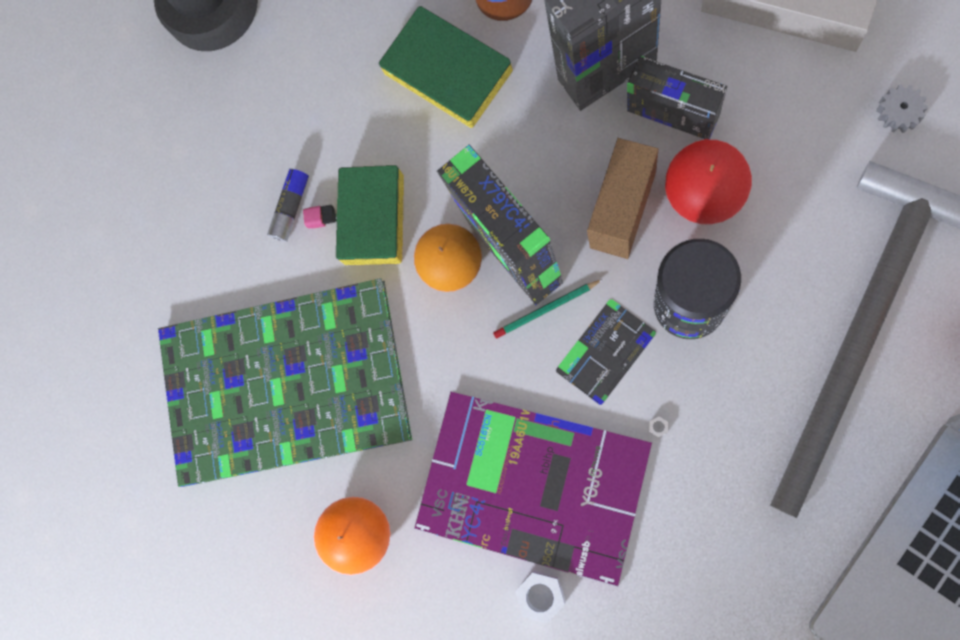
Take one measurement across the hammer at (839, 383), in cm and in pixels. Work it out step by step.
Physical size ≈ 31.5 cm
Edges: (789, 514), (918, 179)
Apparent size = √((918 - 789)² + (514 - 179)²) = 359 px
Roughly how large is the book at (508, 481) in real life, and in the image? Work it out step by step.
Physical size ≈ 18.9 cm
Edges: (431, 462), (634, 514)
Apparent size = √((634 - 431)² + (514 - 462)²) = 210 px
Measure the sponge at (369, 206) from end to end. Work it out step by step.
Physical size ≈ 9.6 cm
Edges: (368, 264), (370, 166)
Apparent size = √((370 - 368)² + (264 - 166)²) = 98 px
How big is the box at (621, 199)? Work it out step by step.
Physical size ≈ 10.2 cm
Edges: (605, 252), (640, 143)
Apparent size = √((640 - 605)² + (252 - 143)²) = 114 px
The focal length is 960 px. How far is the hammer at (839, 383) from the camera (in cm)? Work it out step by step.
Distance = focal length × physical size / apparent size = 960 × 31.5 / 359 = 84.2 cm
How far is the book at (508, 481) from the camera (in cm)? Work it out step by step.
Distance = focal length × physical size / apparent size = 960 × 18.9 / 210 = 86.4 cm
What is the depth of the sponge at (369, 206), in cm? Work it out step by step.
Distance = focal length × physical size / apparent size = 960 × 9.6 / 98 = 94.0 cm
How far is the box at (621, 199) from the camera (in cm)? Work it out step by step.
Distance = focal length × physical size / apparent size = 960 × 10.2 / 114 = 85.9 cm
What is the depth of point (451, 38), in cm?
93.5
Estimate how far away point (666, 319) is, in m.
0.826
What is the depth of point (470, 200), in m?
0.745
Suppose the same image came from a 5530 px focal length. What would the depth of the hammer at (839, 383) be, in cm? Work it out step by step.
Distance = focal length × physical size / apparent size = 5530 × 31.5 / 359 = 485.2 cm
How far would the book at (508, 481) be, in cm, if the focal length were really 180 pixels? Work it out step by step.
Distance = focal length × physical size / apparent size = 180 × 18.9 / 210 = 16.2 cm
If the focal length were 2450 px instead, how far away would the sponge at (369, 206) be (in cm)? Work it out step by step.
Distance = focal length × physical size / apparent size = 2450 × 9.6 / 98 = 240.0 cm
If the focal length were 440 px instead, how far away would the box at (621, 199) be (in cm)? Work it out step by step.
Distance = focal length × physical size / apparent size = 440 × 10.2 / 114 = 39.4 cm
